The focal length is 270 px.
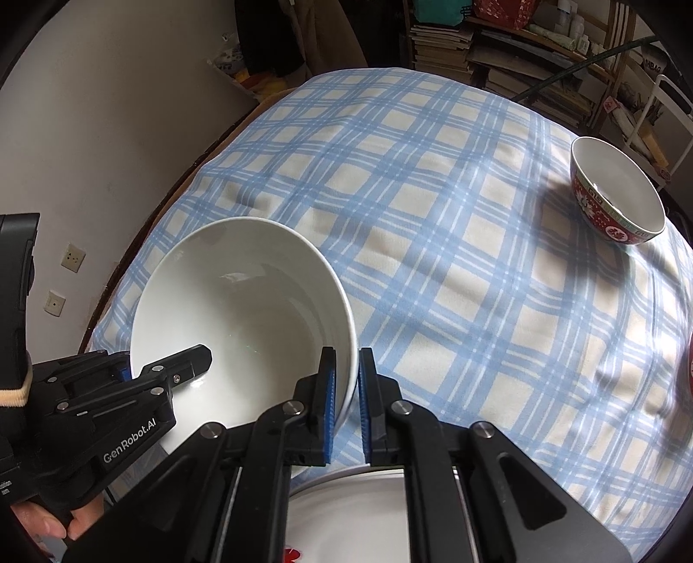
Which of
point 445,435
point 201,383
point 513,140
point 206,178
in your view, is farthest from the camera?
point 206,178

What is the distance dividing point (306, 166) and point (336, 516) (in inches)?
10.74

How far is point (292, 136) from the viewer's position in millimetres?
260

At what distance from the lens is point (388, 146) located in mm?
216

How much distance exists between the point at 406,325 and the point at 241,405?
0.385 feet

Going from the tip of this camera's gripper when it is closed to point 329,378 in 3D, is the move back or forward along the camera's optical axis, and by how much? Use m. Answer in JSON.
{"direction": "back", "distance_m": 0.033}

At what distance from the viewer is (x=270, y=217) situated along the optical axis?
0.210 meters

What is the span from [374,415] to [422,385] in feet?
0.255

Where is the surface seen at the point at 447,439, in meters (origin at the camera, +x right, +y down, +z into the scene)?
(0.031, 0.046, 0.068)

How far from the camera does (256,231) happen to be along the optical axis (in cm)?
13.5

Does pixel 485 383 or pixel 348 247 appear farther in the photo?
pixel 348 247

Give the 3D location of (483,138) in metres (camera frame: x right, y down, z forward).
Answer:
(0.134, -0.145, 0.205)

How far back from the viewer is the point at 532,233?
165 mm

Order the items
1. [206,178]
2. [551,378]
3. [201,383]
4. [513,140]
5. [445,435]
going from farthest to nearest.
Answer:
1. [206,178]
2. [513,140]
3. [201,383]
4. [551,378]
5. [445,435]

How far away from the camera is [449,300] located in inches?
6.21

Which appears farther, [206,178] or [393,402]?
[206,178]

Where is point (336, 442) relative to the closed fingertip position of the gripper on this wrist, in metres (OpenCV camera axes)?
(-0.006, 0.060, 0.017)

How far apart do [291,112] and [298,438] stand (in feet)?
1.192

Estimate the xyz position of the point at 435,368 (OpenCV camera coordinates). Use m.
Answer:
(0.052, 0.047, 0.146)

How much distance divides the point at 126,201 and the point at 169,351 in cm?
95.7

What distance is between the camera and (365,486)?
10.9cm

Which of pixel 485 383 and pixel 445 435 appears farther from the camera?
pixel 485 383

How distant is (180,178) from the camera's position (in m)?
0.853

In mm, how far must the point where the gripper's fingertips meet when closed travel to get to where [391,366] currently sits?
34

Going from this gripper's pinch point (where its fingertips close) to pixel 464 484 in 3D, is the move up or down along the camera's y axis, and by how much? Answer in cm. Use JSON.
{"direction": "down", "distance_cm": 2.1}

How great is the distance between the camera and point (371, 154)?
21.4 cm

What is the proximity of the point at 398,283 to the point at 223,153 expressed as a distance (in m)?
0.298
